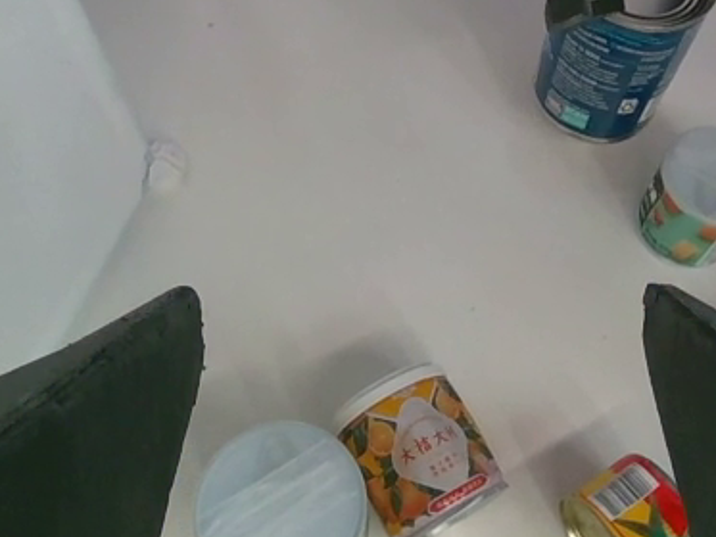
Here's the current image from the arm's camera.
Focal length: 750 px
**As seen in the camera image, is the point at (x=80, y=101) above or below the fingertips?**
In the camera image, the point at (x=80, y=101) is above the fingertips.

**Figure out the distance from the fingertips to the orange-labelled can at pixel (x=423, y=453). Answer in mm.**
The distance from the fingertips to the orange-labelled can at pixel (x=423, y=453) is 229 mm.

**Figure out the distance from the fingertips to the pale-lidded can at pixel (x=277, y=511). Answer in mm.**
The distance from the fingertips to the pale-lidded can at pixel (x=277, y=511) is 216 mm.

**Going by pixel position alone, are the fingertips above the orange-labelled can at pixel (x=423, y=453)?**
Yes.

